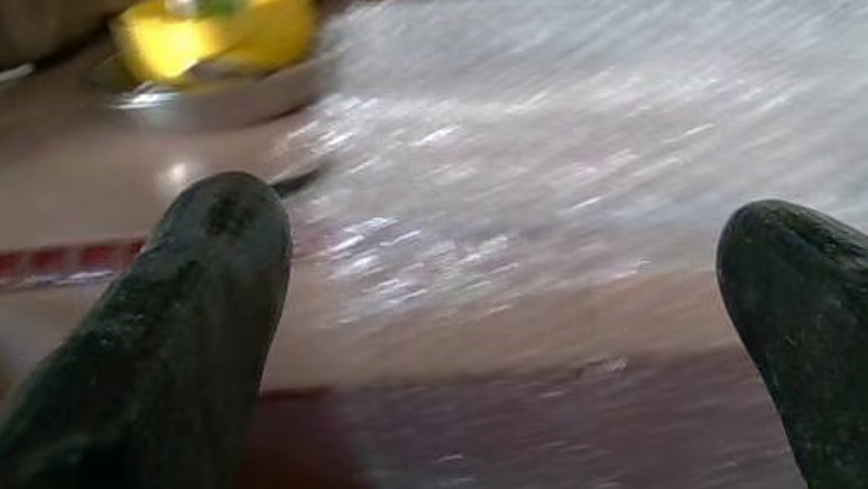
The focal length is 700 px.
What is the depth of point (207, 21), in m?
0.38
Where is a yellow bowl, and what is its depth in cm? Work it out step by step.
Location: (261, 38)
Endpoints: (120, 45), (314, 14)
Size in pixels = √((314 - 120)² + (45 - 14)²) = 196 px
Actual size ≈ 12.0 cm
Depth = focal length · actual size / size in pixels = 700 · 12.0 / 196 = 42.9 cm
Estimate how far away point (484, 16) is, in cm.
37.8
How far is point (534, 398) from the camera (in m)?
0.31
